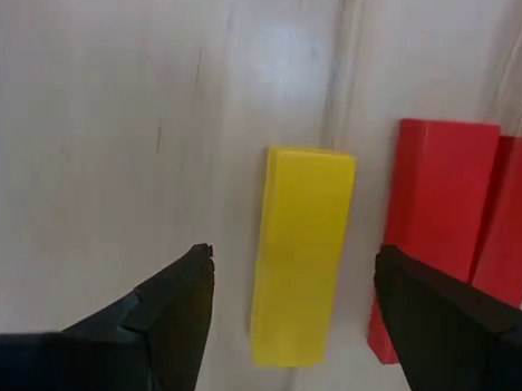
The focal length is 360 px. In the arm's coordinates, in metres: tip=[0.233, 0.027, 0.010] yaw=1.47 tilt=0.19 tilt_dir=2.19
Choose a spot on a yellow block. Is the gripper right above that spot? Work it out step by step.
Yellow block: at (301, 255)
Spot straight below the gripper: (292, 253)
Error right in the picture: about 0.003 m
Error up in the picture: about -0.002 m
Picture right, in the arm's axes = (cos(yaw), sin(yaw)) = (cos(1.47), sin(1.47)) = (0.101, 0.995)
Picture up, in the arm's axes = (-sin(yaw), cos(yaw)) = (-0.995, 0.101)
Move = error right * picture right + error up * picture up = 0.003 * (0.101, 0.995) + (-0.002) * (-0.995, 0.101) = (0.002, 0.003) m
Goal = tip + move = (0.233, 0.027) + (0.002, 0.003) = (0.235, 0.030) m
Distance to move = sqrt(0.002^2 + 0.003^2) = 0.004 m
Lined up (within 0.02 m)? 0.004 < 0.02, so yes
